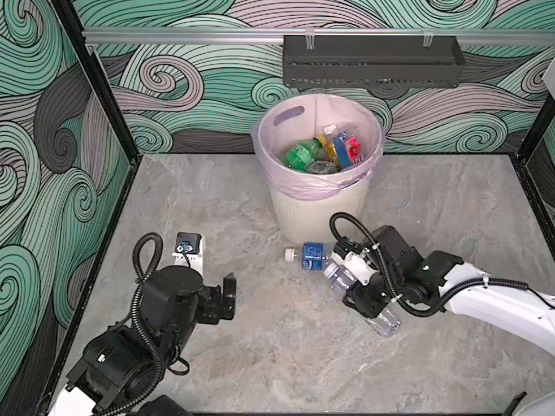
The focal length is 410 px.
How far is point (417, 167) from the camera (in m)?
1.205
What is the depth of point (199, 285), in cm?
52.5
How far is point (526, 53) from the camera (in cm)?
101.9
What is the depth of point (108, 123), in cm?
114.2
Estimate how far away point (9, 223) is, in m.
0.773
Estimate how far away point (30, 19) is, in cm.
82.5
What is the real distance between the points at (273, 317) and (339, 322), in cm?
14.7
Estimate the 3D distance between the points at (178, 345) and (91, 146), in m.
0.721
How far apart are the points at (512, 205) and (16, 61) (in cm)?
119.9
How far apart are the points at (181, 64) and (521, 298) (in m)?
0.924
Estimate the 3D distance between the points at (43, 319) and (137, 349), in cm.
53.2
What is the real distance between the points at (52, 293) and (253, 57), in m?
0.707
